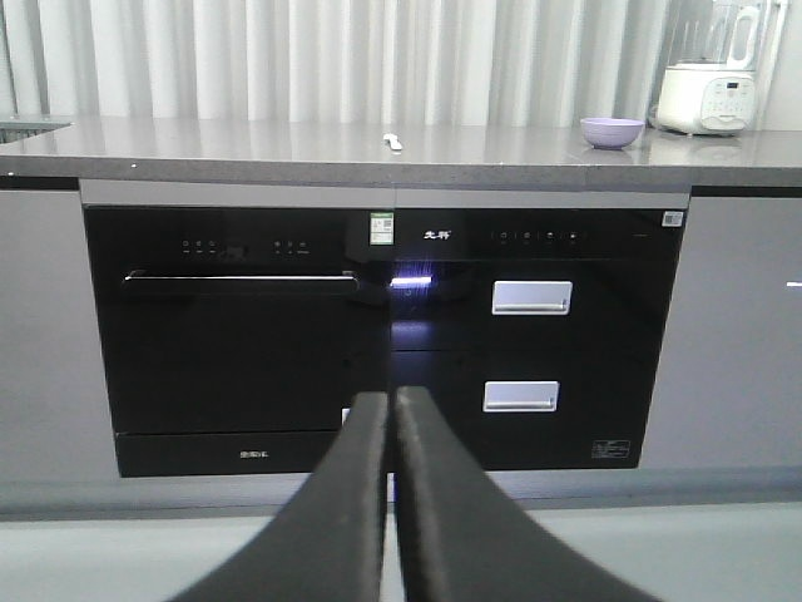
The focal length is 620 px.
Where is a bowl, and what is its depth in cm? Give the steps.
Position in the image: (605, 132)
Opposite edges: (583, 133), (639, 133)
Size in the image = 639 - 583 = 56 px
True size: about 11.5 cm
Depth = focal length * true size / size in the image = 620 * 11.5 / 56 = 127.3 cm
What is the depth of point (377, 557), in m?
0.073
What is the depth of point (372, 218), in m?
1.206
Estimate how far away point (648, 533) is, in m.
1.417
